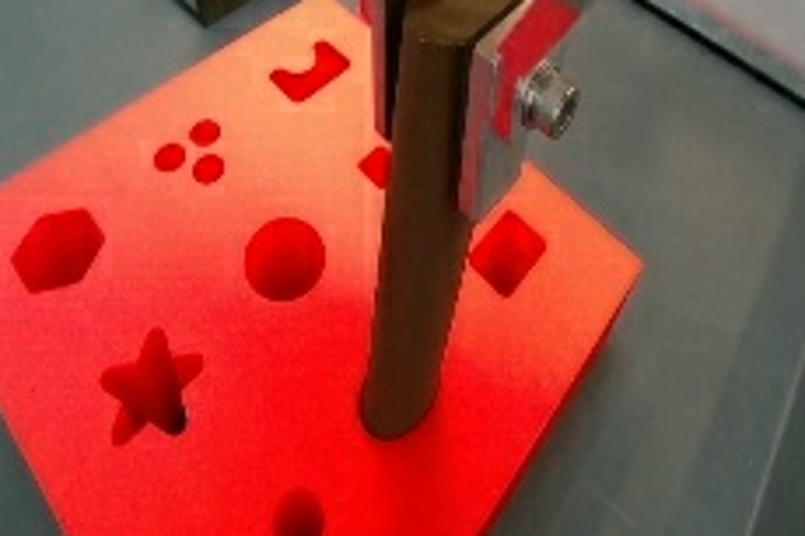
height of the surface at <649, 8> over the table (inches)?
0.0 inches.
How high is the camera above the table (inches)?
9.5 inches.
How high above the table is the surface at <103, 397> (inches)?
1.9 inches.
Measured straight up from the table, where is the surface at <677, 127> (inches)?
0.0 inches.
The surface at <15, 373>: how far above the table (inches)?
1.9 inches.
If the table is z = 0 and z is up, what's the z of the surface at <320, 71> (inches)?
1.6 inches.
